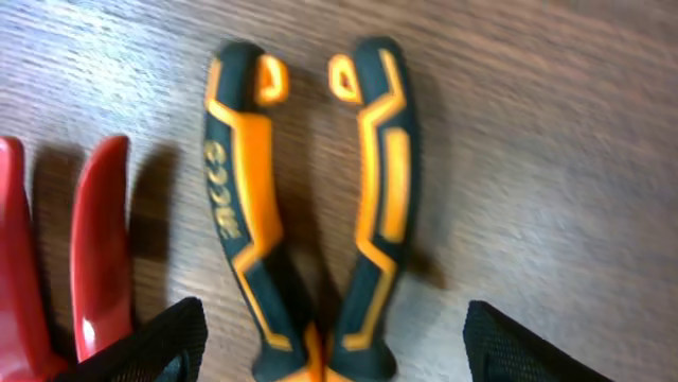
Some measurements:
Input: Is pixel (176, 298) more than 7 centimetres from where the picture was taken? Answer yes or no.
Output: yes
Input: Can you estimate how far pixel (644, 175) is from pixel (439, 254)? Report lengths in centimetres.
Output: It's about 6.4 centimetres.
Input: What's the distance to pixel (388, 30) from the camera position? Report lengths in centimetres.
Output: I'd estimate 9.8 centimetres.
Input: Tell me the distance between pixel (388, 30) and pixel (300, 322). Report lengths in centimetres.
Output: Close to 8.6 centimetres.
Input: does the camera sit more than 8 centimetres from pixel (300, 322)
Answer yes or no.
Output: yes
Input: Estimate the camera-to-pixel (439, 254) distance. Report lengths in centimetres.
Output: 10.7 centimetres or so.
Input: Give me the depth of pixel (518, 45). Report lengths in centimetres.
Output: Approximately 9.7 centimetres.
